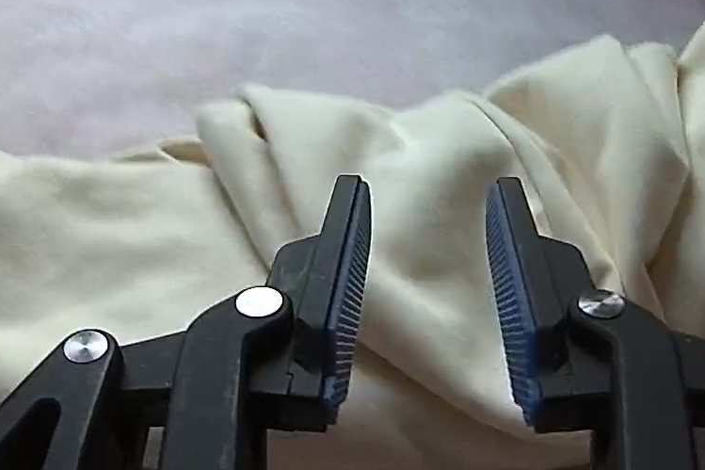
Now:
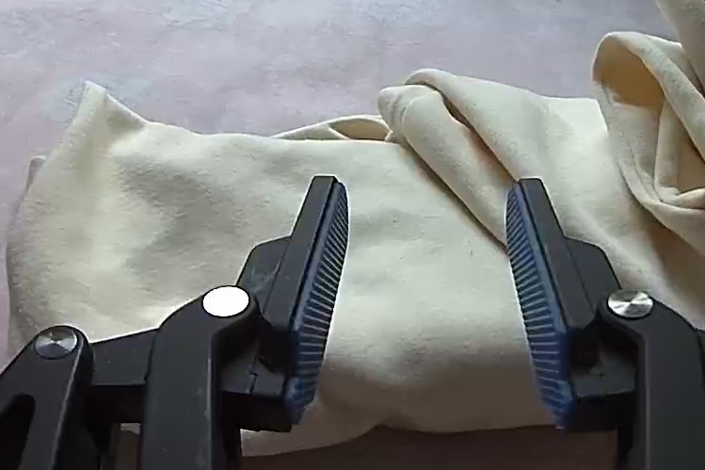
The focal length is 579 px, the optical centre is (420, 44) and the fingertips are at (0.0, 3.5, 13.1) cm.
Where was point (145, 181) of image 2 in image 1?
out of view
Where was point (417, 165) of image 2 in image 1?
[215, 187]
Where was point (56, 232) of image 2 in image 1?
out of view
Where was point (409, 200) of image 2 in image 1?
[200, 226]
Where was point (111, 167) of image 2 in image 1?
out of view
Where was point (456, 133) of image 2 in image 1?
[250, 152]
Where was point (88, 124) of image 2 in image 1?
out of view
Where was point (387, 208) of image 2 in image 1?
[173, 236]
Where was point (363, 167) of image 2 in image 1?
[166, 190]
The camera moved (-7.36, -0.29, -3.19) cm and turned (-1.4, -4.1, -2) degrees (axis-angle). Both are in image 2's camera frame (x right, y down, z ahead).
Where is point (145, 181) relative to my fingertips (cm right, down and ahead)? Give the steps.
Same point in image 1: out of view, so can't triangulate
Depth ≈ 23.4 cm
Right of the camera ≈ -12.3 cm
Down from the camera ≈ 6.2 cm
From the fingertips = (right, down, depth) - fingertips = (-12.3, 6.2, 23.4) - (0.0, 3.5, 13.1) = (-12.3, 2.7, 10.3) cm
If I closed now, would that point be between the fingertips? no
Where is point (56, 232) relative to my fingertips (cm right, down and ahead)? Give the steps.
Same point in image 1: out of view, so can't triangulate
Depth ≈ 17.6 cm
Right of the camera ≈ -13.6 cm
Down from the camera ≈ 7.0 cm
From the fingertips = (right, down, depth) - fingertips = (-13.6, 7.0, 17.6) - (0.0, 3.5, 13.1) = (-13.6, 3.5, 4.5) cm
If I closed now, would that point be between the fingertips? no
